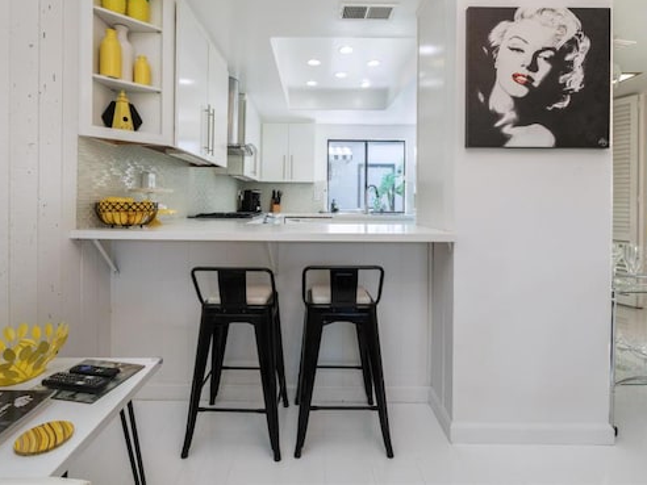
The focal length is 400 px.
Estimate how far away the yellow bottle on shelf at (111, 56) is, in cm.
193.1
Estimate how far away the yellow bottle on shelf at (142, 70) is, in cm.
208.8
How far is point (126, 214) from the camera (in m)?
1.84
